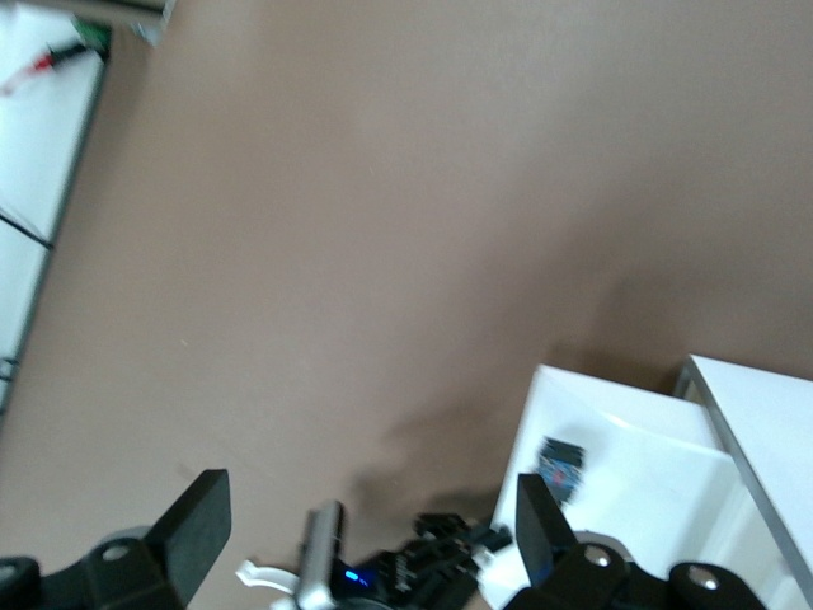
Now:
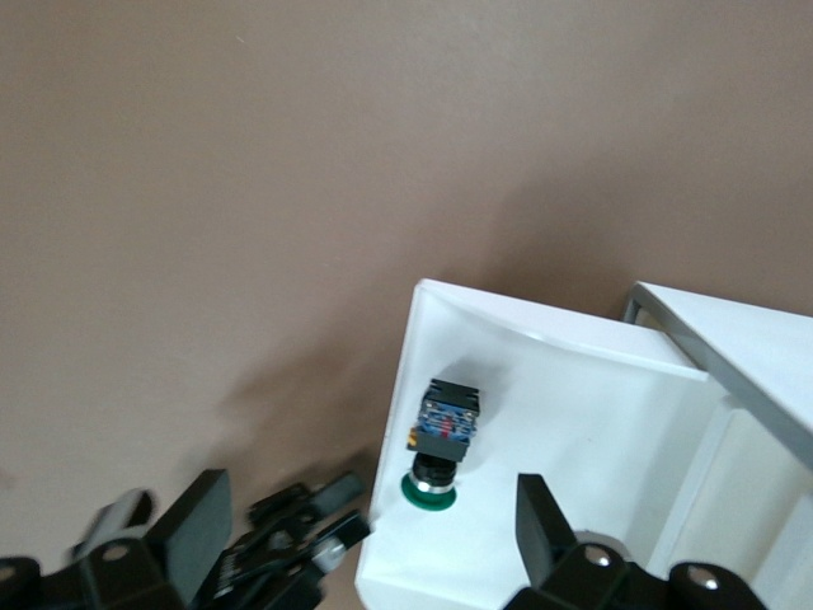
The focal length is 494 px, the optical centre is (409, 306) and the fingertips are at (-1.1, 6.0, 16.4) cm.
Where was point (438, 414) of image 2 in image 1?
[552, 467]
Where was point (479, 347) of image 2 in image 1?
[583, 417]
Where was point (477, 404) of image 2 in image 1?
[580, 460]
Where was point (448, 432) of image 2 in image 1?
[559, 481]
